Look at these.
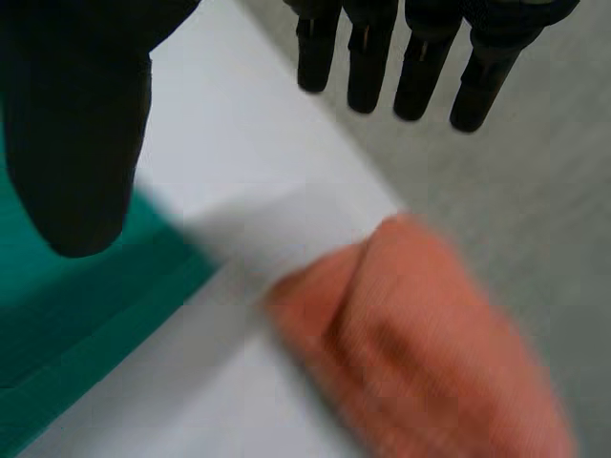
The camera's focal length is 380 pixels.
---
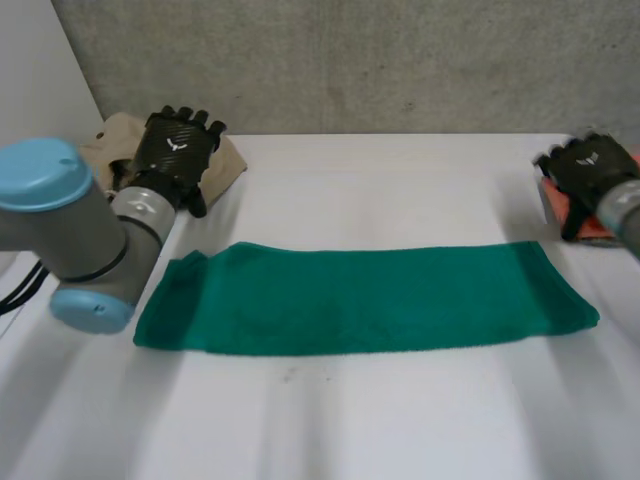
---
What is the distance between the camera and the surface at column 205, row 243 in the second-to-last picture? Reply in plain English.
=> The camera is 0.287 m from the surface at column 205, row 243 in the second-to-last picture.
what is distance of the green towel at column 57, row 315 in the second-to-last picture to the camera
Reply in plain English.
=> Depth: 0.189 m.
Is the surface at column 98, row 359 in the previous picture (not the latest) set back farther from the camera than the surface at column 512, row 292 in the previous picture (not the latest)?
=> No.
